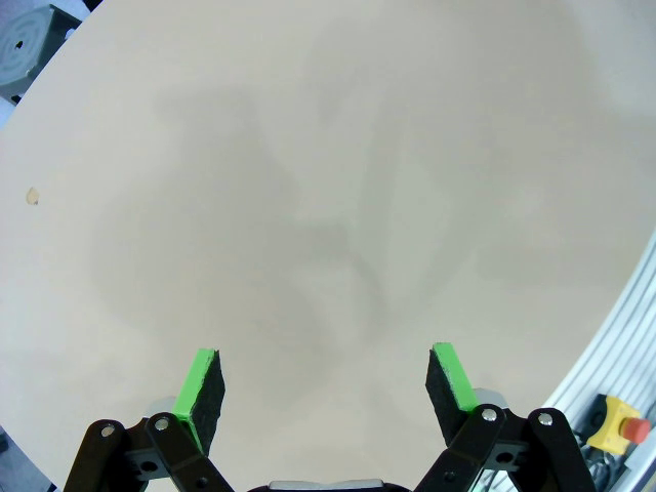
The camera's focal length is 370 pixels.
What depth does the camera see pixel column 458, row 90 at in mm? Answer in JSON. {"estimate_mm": 281}
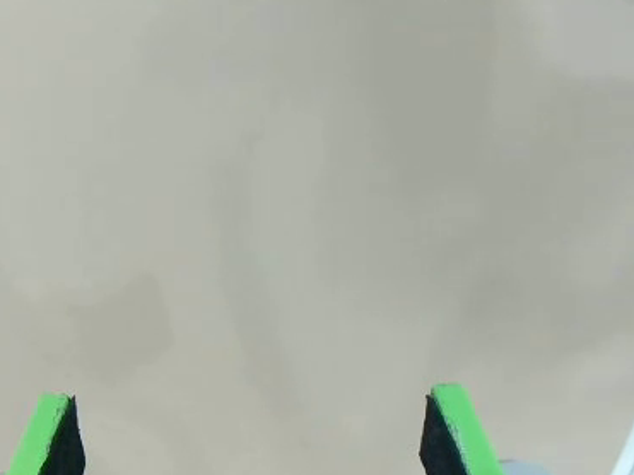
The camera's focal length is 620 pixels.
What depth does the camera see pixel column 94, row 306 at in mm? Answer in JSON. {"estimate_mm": 313}
